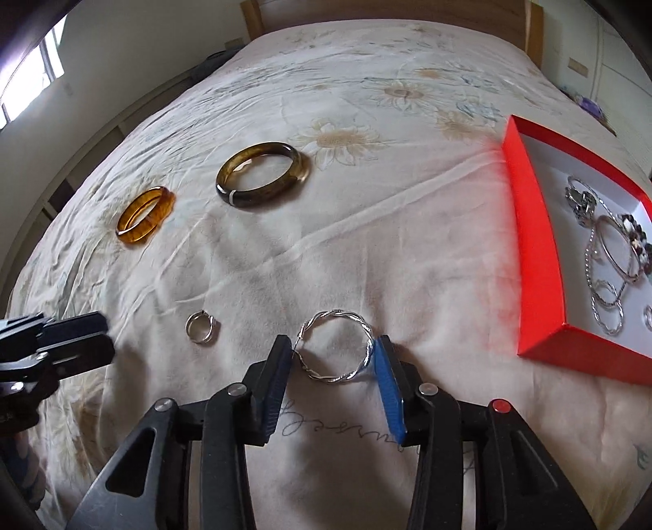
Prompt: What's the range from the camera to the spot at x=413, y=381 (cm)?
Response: 8.3 cm

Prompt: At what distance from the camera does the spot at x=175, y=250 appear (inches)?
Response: 6.4 in

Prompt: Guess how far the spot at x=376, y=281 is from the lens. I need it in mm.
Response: 128 mm

